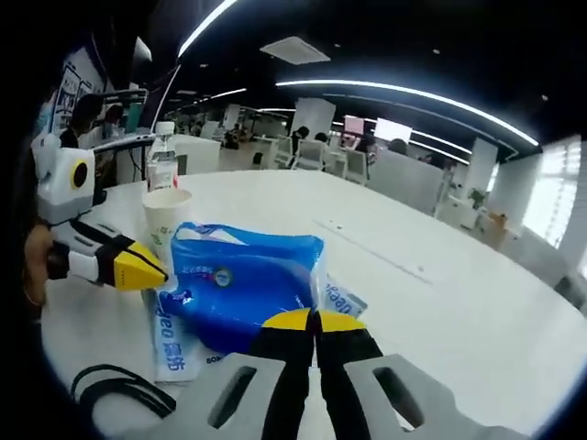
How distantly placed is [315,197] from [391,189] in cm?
81.4

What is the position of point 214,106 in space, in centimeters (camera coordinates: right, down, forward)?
(-266.3, -318.3, 409.6)

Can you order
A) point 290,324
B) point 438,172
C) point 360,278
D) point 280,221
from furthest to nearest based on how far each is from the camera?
1. point 438,172
2. point 280,221
3. point 360,278
4. point 290,324

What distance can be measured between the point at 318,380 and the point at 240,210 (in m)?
0.359

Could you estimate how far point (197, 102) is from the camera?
3900mm

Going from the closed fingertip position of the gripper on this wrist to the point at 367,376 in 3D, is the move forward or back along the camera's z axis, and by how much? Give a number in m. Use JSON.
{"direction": "back", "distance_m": 0.080}

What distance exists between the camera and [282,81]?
3974mm

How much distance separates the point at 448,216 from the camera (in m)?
2.335

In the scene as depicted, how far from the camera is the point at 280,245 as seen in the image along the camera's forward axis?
0.472 ft

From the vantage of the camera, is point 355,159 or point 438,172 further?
point 355,159

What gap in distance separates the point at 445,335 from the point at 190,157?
6.734ft

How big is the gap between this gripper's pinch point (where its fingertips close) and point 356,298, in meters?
0.084

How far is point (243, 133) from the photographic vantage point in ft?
14.838

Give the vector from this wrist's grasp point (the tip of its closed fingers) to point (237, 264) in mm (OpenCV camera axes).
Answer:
(-66, -26, 4)

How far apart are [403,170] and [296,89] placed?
4.542 metres

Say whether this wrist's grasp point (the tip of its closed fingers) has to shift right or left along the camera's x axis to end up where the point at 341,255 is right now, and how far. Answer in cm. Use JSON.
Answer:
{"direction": "right", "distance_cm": 4.0}

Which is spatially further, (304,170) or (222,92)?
(222,92)

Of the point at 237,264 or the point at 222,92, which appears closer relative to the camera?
the point at 237,264

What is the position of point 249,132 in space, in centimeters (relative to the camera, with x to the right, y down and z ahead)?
(-163.7, -240.6, 454.1)

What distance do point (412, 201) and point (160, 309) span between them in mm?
1289

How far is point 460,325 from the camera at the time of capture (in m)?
0.202

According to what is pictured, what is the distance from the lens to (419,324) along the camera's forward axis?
0.205 metres

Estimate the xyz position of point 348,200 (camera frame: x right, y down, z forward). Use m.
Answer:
(0.128, -0.081, 0.665)

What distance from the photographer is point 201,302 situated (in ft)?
0.383

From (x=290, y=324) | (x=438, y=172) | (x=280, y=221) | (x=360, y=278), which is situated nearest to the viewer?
(x=290, y=324)

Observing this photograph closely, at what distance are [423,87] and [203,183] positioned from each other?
4.111 m

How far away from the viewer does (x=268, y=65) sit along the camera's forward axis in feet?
10.660
